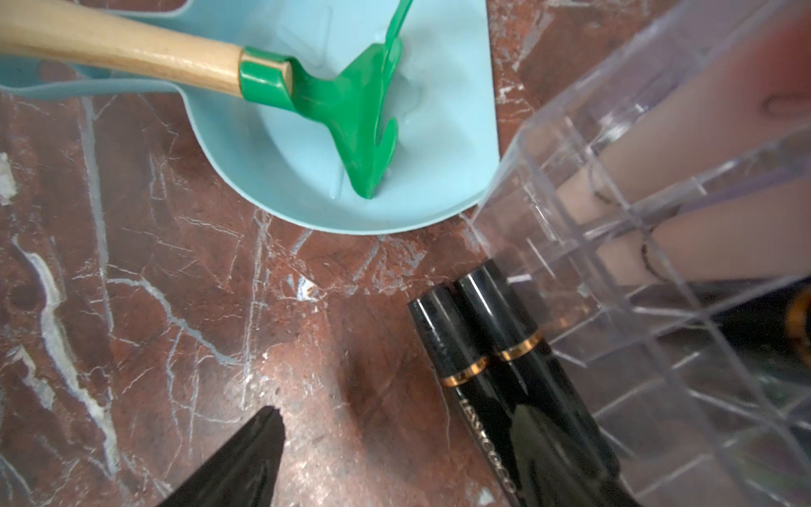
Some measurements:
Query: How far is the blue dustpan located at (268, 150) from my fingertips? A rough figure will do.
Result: roughly 12 cm
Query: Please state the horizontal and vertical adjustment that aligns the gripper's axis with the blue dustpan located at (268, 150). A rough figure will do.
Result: left 6 cm, then up 7 cm
